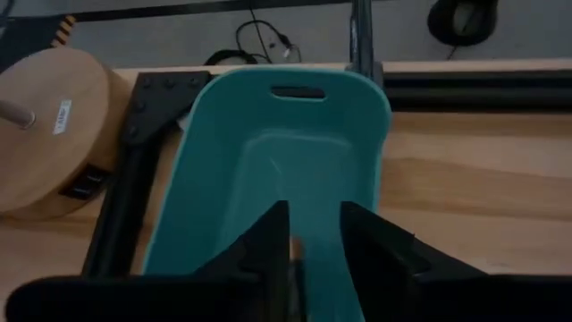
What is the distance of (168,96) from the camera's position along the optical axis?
0.209 metres

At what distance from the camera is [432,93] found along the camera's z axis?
0.601ft

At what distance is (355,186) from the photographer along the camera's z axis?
18.5 centimetres

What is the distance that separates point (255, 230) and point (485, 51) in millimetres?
1362

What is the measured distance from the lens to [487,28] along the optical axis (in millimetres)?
1067

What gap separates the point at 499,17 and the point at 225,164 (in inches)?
56.20

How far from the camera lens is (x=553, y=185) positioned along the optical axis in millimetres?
167

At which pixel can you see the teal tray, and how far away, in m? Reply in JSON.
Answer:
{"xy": [267, 161], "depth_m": 0.199}

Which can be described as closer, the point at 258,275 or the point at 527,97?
the point at 258,275

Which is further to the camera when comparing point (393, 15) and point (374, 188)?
point (393, 15)

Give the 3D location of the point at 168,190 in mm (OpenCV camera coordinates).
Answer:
(-60, 13, 144)

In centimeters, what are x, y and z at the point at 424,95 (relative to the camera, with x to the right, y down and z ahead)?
(8.7, -4.4, 18.4)

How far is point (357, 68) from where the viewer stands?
0.176 metres

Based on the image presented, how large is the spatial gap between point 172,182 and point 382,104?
0.112m

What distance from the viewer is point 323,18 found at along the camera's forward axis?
4.275ft

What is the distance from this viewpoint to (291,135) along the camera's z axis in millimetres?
201

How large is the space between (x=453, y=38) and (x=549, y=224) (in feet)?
3.859
